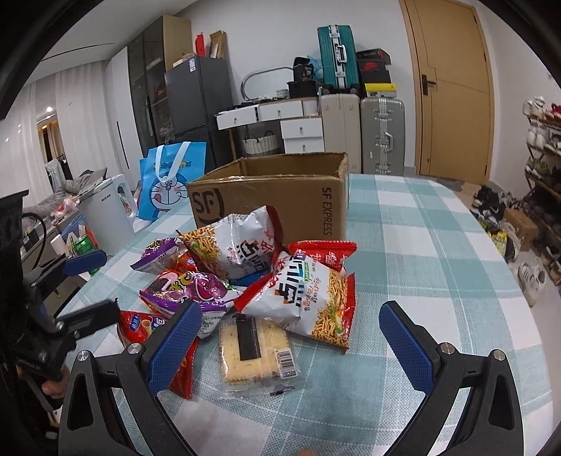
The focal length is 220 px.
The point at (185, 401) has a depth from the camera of 12 cm.
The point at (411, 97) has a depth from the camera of 165 cm.
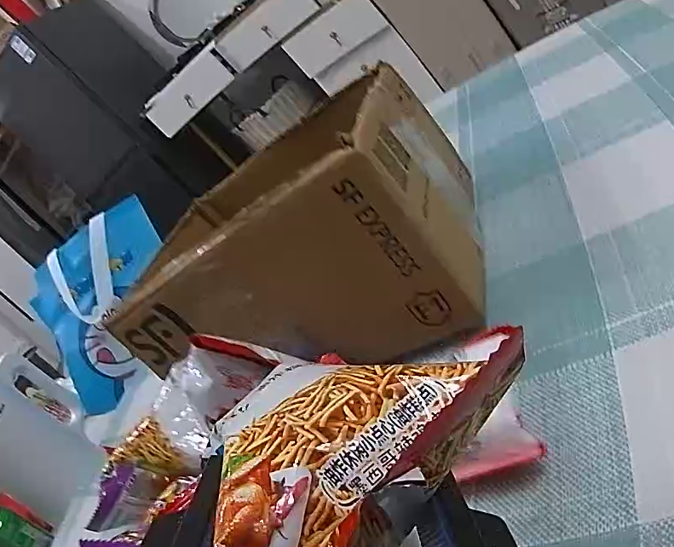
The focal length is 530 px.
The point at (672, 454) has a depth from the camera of 13 cm.
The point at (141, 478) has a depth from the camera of 27 cm.
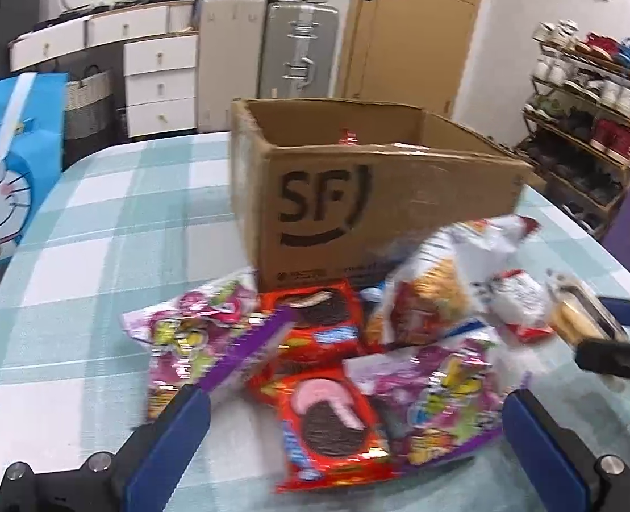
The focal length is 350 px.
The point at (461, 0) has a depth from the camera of 211 cm.
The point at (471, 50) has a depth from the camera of 241 cm.
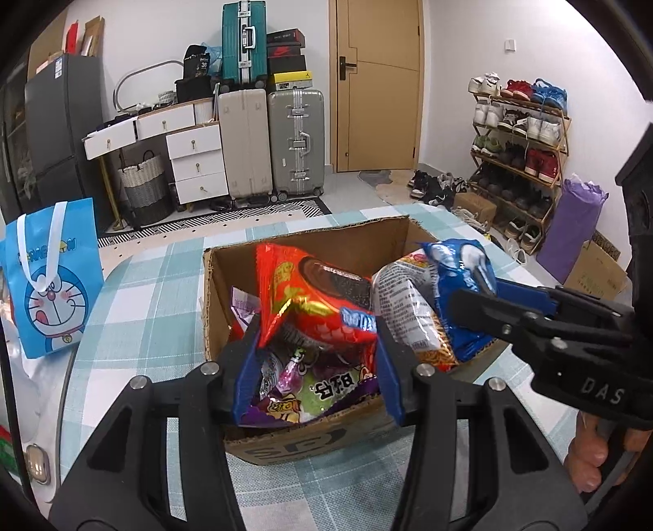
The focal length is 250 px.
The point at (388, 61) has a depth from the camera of 195 cm.
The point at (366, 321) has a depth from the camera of 11 cm.
